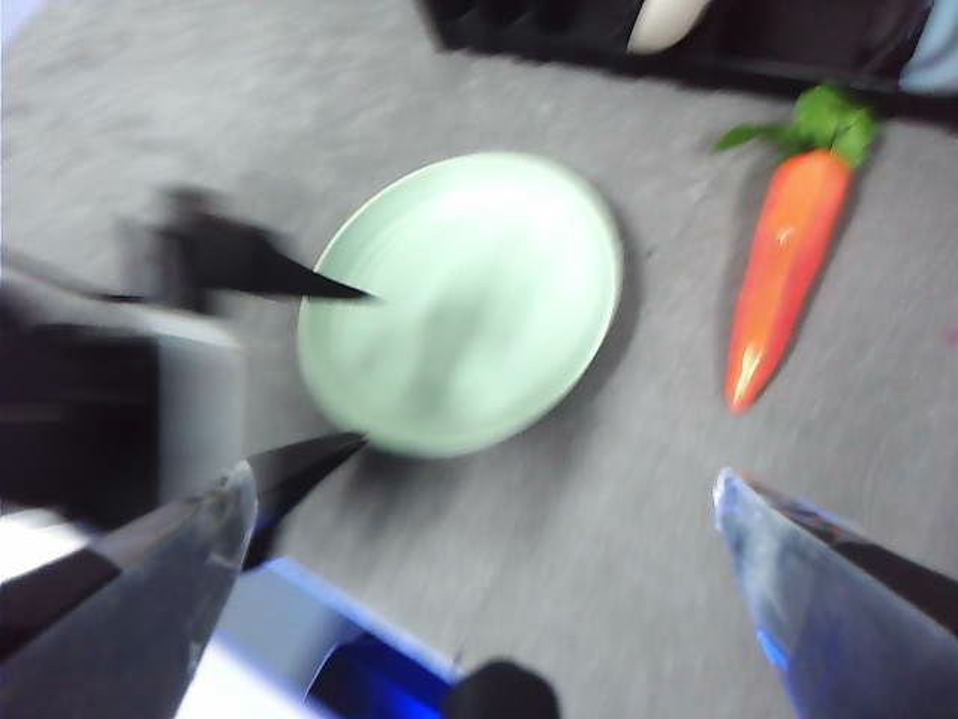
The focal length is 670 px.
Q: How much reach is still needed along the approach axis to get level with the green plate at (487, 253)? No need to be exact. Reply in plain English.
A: That'd be 32 cm.
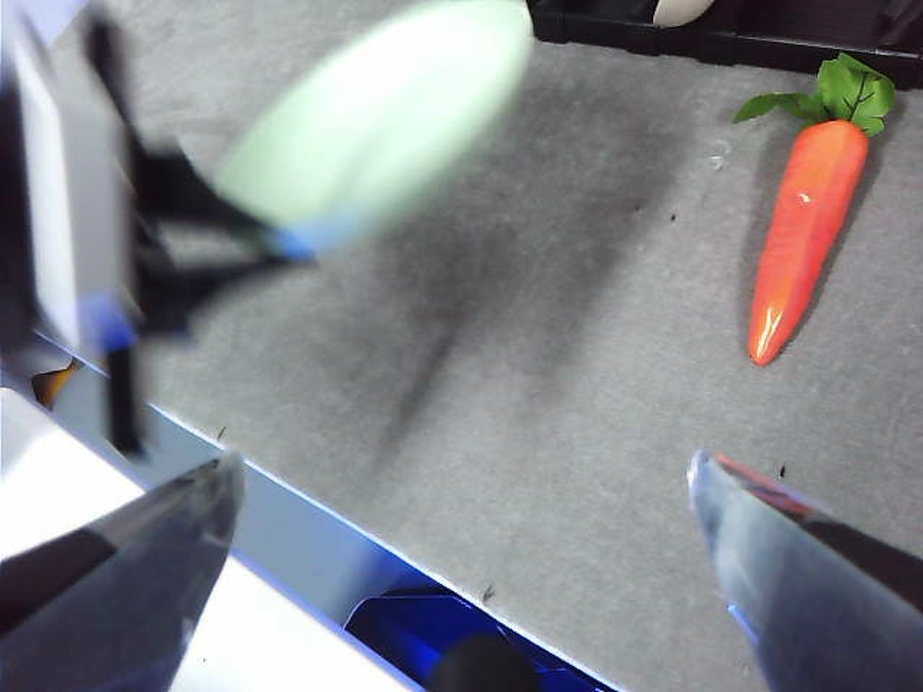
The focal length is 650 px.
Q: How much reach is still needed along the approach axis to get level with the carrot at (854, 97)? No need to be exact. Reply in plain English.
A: That'd be 28 cm.
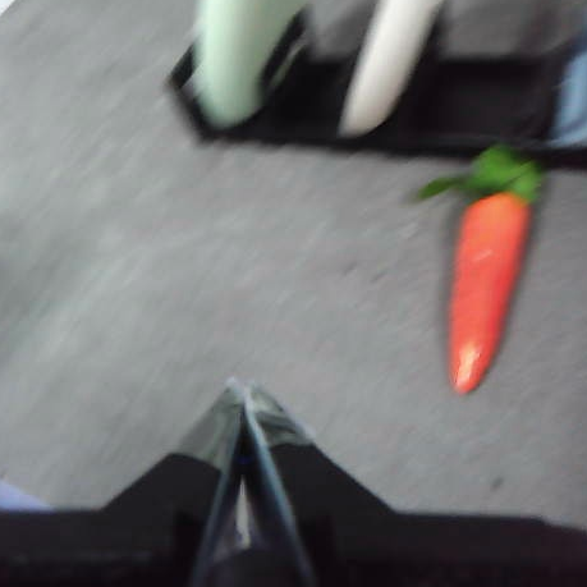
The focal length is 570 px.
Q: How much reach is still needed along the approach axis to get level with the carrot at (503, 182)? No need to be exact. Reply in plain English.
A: That'd be 30 cm.
